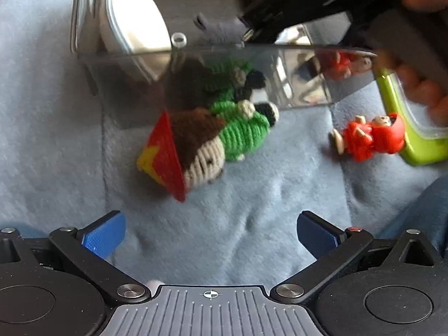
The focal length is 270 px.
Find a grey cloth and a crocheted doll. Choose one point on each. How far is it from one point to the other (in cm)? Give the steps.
Grey cloth: at (46, 160), depth ≈ 22.3 cm
Crocheted doll: at (188, 149), depth ≈ 19.3 cm
Difference across the image ≈ 14.1 cm
Depth difference = 22.3 − 19.3 = 3.0 cm
Distance = √(difference across the image² + depth difference²) = √(14.1² + 3.0²) = 14.4 cm
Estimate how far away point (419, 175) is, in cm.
29.2
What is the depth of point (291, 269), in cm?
24.3
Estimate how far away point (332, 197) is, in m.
0.273
